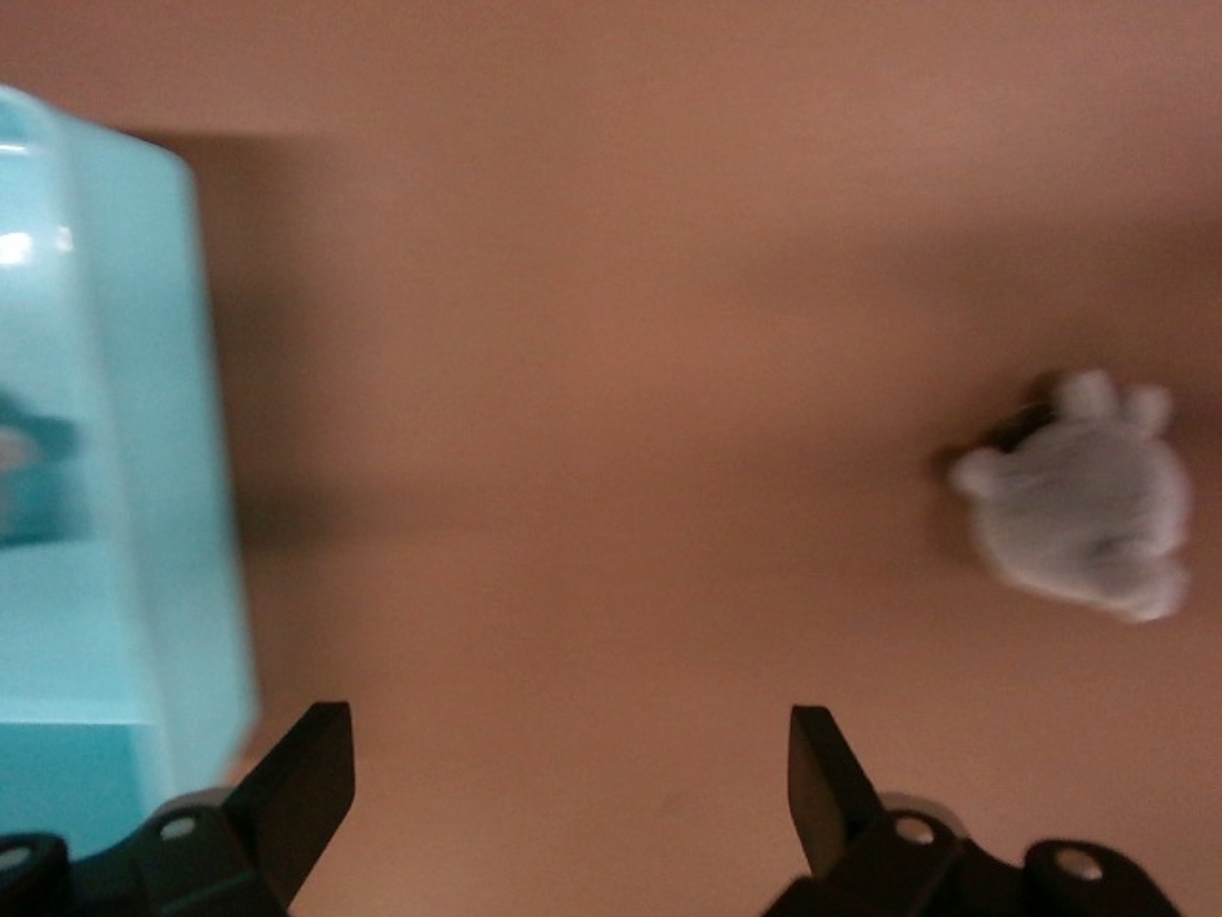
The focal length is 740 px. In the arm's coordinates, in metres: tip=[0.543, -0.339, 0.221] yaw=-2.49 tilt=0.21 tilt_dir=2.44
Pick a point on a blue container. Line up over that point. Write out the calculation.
Blue container: pixel (73, 453)
Where the gripper would land: (576, 465)
Gap right in the picture ≈ -0.252 m
Gap up in the picture ≈ 0.013 m
Picture right, in the arm's axes = (cos(yaw), sin(yaw)) = (cos(-2.49), sin(-2.49)) = (-0.795, -0.606)
Picture up, in the arm's axes = (-sin(yaw), cos(yaw)) = (0.606, -0.795)
Move = gap right * picture right + gap up * picture up = -0.252 * (-0.795, -0.606) + 0.013 * (0.606, -0.795) = (0.208, 0.142) m
New position = tip + move = (0.543, -0.339) + (0.208, 0.142) = (0.751, -0.197) m
Distance to move = sqrt(0.208^2 + 0.142^2) = 0.252 m
Already lined up (within 0.02 m)? 0.252 >= 0.02, so no
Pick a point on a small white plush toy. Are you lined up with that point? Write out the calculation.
Small white plush toy: pixel (1079, 514)
Where the gripper would land: (576, 465)
Gap right in the picture ≈ 0.235 m
Gap up in the picture ≈ -0.018 m
Picture right, in the arm's axes = (cos(yaw), sin(yaw)) = (cos(-2.49), sin(-2.49)) = (-0.795, -0.606)
Picture up, in the arm's axes = (-sin(yaw), cos(yaw)) = (0.606, -0.795)
Move = gap right * picture right + gap up * picture up = 0.235 * (-0.795, -0.606) + (-0.018) * (0.606, -0.795) = (-0.198, -0.128) m
New position = tip + move = (0.543, -0.339) + (-0.198, -0.128) = (0.345, -0.467) m
Distance to move = sqrt((-0.198)^2 + (-0.128)^2) = 0.236 m
Lined up (within 0.02 m)? 0.236 >= 0.02, so no
